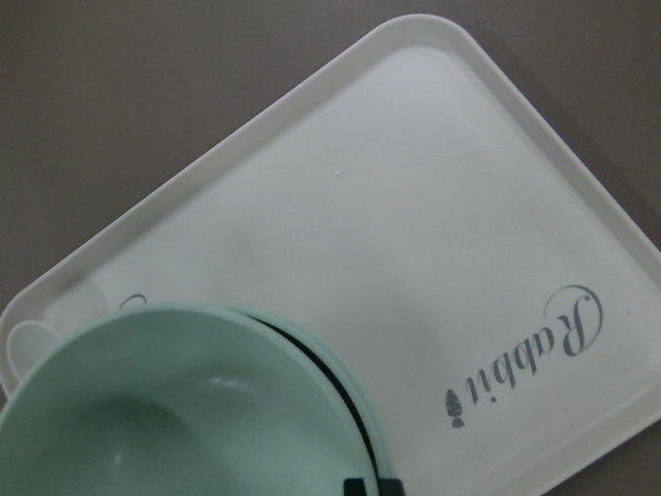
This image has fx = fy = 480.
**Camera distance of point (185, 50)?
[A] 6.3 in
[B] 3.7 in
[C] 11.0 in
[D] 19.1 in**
C

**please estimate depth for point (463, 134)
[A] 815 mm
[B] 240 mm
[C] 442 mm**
B

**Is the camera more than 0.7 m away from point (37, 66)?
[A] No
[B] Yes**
A

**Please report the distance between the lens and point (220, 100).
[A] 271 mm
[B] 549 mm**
A

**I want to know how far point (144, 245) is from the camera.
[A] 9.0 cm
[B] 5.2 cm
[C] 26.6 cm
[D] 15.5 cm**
C

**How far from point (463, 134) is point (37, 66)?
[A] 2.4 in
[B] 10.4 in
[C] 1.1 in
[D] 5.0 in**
B

